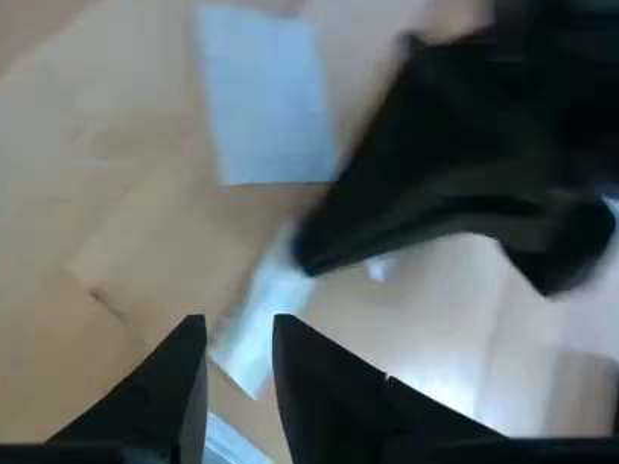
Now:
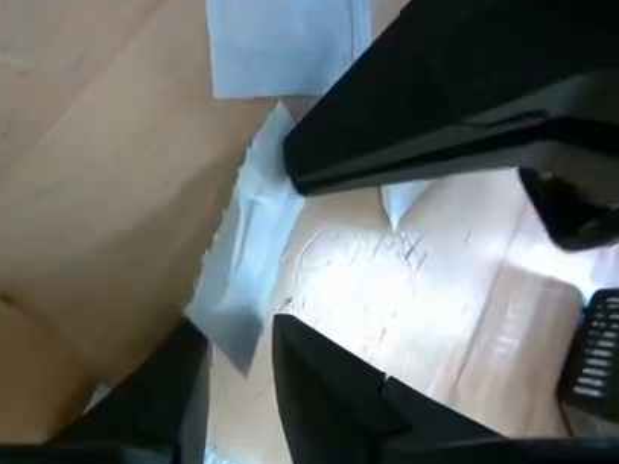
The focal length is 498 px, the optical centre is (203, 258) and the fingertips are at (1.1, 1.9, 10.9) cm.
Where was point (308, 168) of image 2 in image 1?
[315, 249]
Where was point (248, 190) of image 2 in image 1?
[264, 278]
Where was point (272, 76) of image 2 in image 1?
[274, 171]
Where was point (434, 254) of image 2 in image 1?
[431, 319]
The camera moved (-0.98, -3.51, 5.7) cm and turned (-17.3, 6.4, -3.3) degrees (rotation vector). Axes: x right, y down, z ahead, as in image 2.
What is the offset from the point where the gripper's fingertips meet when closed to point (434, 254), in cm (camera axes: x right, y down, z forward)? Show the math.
Match in image 1: (431, 319)
Lens distortion: small
With the camera's turn undone = (431, 319) rotated by (17.3, -6.4, 3.3) degrees = (368, 179)
Shift in y = 179 − 254 = -75 px
Pixels from centre = 179 − 258 = -79 px
Depth = (focal length × move down − pixels from centre × move ahead) ÷ shift = (498 × (-3.51) − (-79) × 5.7) ÷ (-75) = (-1747.98 − (-450.3)) ÷ (-75) = -1297.68 ÷ (-75) = 17.3 cm
Right of the camera = (x − centre x) × depth ÷ focal length = (434 − 203) × 17.3 ÷ 498 = 8.0 cm
Down from the camera = (y − centre y) × depth ÷ focal length = (254 − 258) × 17.3 ÷ 498 = -0.1 cm
Offset = (right, down, depth) − fingertips = (8.0, -0.1, 17.3) − (1.1, 1.9, 10.9) = (6.9, -2.0, 6.4) cm
If I closed now, would that point be between the fingertips? no
